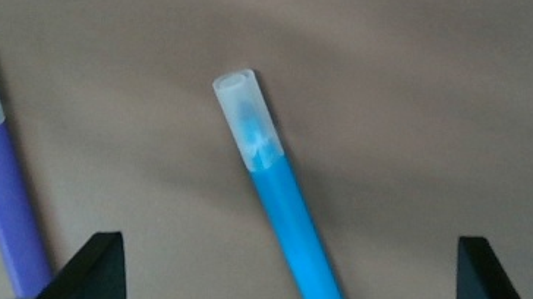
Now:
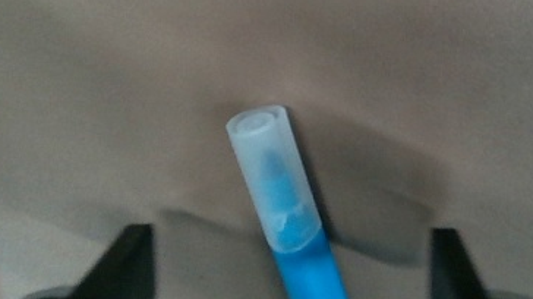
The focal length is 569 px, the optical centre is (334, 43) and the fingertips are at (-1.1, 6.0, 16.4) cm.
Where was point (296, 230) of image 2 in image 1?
[264, 156]
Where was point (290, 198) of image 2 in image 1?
[259, 134]
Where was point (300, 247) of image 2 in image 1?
[267, 167]
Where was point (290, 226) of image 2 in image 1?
[260, 153]
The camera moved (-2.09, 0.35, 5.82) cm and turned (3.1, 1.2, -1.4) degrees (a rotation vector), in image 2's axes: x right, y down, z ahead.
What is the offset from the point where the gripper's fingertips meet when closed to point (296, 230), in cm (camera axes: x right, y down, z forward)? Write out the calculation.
In image 1: (264, 156)
Lens distortion: small
Without the rotation = (264, 156) rotated by (-3.1, -1.2, 1.4) degrees = (248, 187)
Parallax in x = 248 - 296 = -48 px
Pixels from centre = 248 - 334 = -86 px
Depth = (focal length * move right - pixels from centre * move ahead) / parallax = (569 * (-2.09) - (-86) * 5.82) / (-48) = (-1189.21 - (-500.52)) / (-48) = -688.69 / (-48) = 14.3 cm
Right of the camera = (x - centre x) * depth / focal length = (296 - 334) * 14.3 / 569 = -1.0 cm
Down from the camera = (y - centre y) * depth / focal length = (230 - 43) * 14.3 / 569 = 4.7 cm
From the fingertips = (right, down, depth) - fingertips = (-1.0, 4.7, 14.3) - (-1.1, 6.0, 16.4) = (0.1, -1.3, -2.1) cm
Would closing now pinch that exact spot? maybe
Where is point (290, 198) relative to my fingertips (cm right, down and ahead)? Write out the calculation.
In image 1: (259, 134)
Lens distortion: small
Without the rotation = (259, 134) rotated by (-3.1, -1.2, 1.4) degrees = (243, 164)
Parallax in x = 243 - 290 = -47 px
Pixels from centre = 243 - 334 = -91 px
Depth = (focal length * move right - pixels from centre * move ahead) / parallax = (569 * (-2.09) - (-91) * 5.82) / (-47) = (-1189.21 - (-529.62)) / (-47) = -659.59 / (-47) = 14.0 cm
Right of the camera = (x - centre x) * depth / focal length = (290 - 334) * 14.0 / 569 = -1.1 cm
Down from the camera = (y - centre y) * depth / focal length = (198 - 43) * 14.0 / 569 = 3.8 cm
From the fingertips = (right, down, depth) - fingertips = (-1.1, 3.8, 14.0) - (-1.1, 6.0, 16.4) = (0.0, -2.2, -2.4) cm
Would closing now pinch that exact spot? no
